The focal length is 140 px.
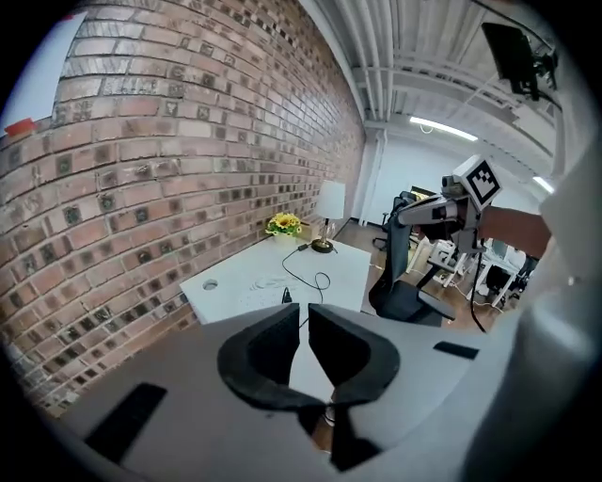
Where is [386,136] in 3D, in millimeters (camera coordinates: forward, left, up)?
(2528, -1923, 2290)

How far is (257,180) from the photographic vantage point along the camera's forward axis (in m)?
0.648

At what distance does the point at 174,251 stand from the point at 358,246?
274.6cm

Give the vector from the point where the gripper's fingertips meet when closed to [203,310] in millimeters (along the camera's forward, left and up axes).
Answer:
(258, 318, -181)

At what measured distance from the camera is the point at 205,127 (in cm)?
34.9

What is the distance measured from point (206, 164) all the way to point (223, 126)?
157 millimetres

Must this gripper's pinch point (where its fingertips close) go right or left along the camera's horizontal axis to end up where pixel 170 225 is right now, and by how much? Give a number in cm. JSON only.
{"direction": "left", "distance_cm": 43.5}

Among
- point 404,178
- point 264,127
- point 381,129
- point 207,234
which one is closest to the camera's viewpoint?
point 207,234

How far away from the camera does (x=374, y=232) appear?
11.279 ft

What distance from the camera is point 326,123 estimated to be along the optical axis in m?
1.067

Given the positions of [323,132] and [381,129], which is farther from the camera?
[381,129]

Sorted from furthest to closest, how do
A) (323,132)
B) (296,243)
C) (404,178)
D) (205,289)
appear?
(404,178)
(323,132)
(296,243)
(205,289)

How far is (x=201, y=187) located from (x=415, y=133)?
370.3cm

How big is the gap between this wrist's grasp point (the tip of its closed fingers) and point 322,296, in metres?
0.432

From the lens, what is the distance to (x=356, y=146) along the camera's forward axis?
7.464 feet

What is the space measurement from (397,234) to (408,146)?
11.852ft

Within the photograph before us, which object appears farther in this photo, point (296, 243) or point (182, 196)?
point (296, 243)

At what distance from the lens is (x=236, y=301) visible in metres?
0.427

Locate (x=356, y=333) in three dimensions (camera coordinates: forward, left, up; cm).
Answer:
(6.3, -2.8, -5.1)

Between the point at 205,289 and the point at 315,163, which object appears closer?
the point at 205,289

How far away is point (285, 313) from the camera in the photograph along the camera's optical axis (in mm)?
89

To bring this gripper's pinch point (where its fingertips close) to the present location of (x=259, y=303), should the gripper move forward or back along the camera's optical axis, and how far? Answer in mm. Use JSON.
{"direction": "forward", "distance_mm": 297}

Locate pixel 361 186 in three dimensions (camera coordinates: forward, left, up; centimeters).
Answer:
(349.0, -160.5, 133.1)

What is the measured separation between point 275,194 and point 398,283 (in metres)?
1.211

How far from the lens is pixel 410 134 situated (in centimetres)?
211.2

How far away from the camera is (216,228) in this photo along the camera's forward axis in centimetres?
53.6

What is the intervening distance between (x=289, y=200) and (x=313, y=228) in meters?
0.272
